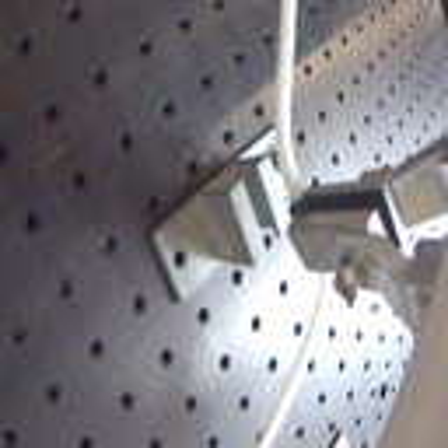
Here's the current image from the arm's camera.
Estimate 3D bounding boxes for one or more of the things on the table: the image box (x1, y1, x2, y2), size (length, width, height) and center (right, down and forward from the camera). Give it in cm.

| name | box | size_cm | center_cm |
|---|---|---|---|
| gray metal bracket | [154, 130, 290, 301] | [7.5, 4.2, 2.8] | [0.7, -0.3, 17.1] |

